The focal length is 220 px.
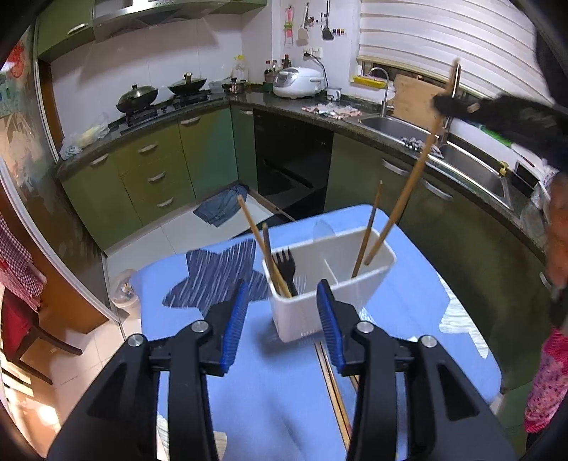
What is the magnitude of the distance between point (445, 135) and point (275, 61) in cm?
136.8

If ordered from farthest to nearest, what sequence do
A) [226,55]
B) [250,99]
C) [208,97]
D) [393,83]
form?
[226,55] → [208,97] → [250,99] → [393,83]

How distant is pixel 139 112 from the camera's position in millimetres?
1116

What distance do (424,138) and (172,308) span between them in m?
1.148

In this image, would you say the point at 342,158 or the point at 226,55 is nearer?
the point at 342,158

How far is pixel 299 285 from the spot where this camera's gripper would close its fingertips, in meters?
0.157

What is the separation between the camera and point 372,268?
262 mm

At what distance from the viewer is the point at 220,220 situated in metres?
1.587

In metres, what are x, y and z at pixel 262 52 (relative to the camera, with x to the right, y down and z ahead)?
(-0.166, -1.539, 1.388)

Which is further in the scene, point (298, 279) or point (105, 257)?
point (105, 257)

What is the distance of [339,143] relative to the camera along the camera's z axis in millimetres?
863

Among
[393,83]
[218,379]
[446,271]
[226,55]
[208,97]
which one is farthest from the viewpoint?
[226,55]

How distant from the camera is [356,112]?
95.0 cm

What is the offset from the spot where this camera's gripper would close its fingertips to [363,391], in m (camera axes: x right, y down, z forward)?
(0.025, 0.014, -0.080)

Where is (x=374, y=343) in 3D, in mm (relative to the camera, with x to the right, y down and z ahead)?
(34, 41, 68)

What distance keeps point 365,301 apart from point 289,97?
1.310 meters

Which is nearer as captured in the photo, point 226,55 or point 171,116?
point 171,116

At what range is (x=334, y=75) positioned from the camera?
1.184 m

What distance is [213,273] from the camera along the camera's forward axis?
400mm

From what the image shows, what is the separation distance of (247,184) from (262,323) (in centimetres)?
153.3

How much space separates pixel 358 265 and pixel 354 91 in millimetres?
1360

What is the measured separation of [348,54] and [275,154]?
0.871 metres

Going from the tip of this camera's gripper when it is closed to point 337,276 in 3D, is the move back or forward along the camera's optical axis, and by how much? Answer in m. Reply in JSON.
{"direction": "forward", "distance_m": 0.166}

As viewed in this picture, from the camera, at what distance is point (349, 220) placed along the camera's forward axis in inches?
19.99

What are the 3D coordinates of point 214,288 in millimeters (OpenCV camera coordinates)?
(-123, 102, 377)

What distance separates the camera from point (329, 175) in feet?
3.329

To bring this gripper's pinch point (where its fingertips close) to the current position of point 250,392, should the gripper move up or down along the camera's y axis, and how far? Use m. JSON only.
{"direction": "down", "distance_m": 0.194}
